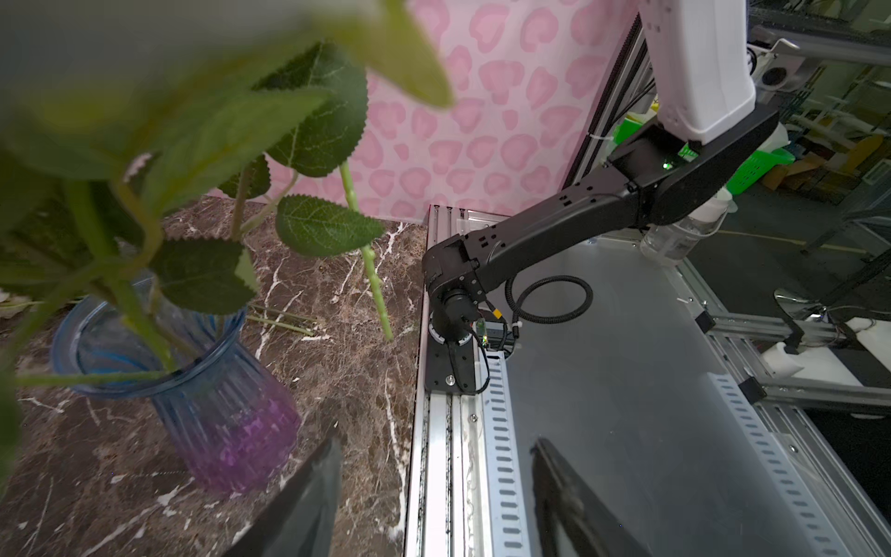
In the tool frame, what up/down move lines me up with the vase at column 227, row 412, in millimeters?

111 mm down.

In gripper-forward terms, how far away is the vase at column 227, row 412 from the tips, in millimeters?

Approximately 111 mm.

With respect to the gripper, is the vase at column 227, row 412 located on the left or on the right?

Left.

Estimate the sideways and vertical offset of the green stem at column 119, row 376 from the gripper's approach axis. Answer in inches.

7.0 in to the left, 1.5 in down.

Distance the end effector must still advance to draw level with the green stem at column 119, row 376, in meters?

Approximately 0.071 m.

